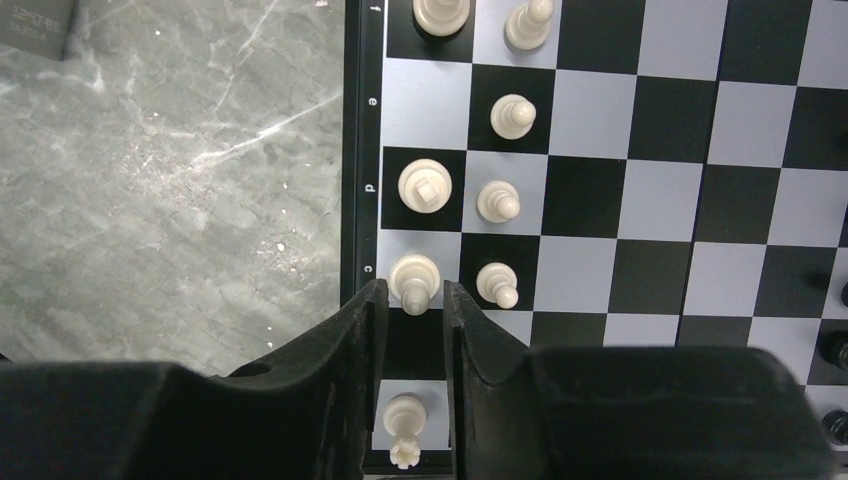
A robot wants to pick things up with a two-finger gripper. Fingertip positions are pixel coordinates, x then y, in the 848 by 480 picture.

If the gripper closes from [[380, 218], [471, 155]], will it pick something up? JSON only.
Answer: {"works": true}

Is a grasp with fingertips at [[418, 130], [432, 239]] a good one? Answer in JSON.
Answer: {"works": true}

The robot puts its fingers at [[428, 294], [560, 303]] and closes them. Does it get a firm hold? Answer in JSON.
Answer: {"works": true}

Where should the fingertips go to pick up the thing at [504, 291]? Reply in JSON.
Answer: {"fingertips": [[479, 218], [516, 343]]}

